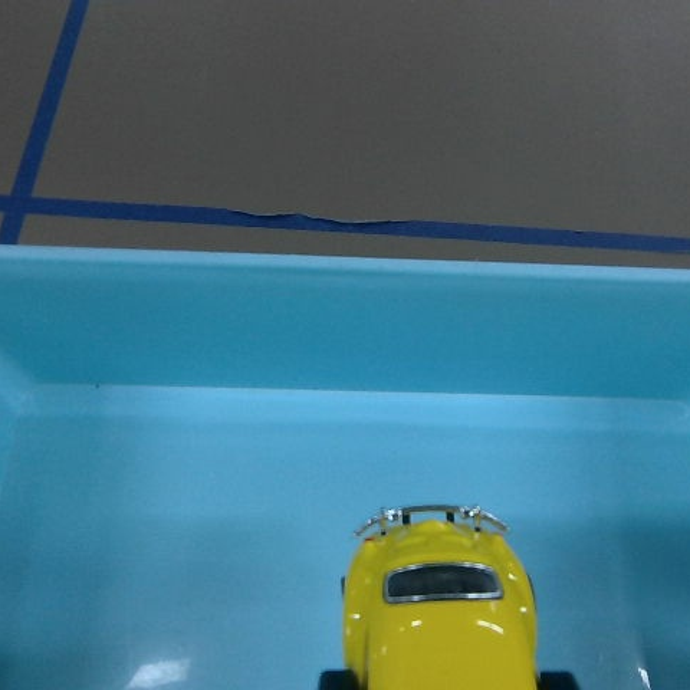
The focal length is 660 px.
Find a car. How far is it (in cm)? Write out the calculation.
Location: (437, 590)
Endpoints: (344, 597), (534, 597)
Span in pixels = 534 - 344 = 190 px
Real span ≈ 4.4 cm
Depth = focal length × real span / span in pixels = 660 × 4.4 / 190 = 15.3 cm
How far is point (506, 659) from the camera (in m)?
0.130
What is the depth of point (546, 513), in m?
0.285
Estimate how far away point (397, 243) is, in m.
0.334
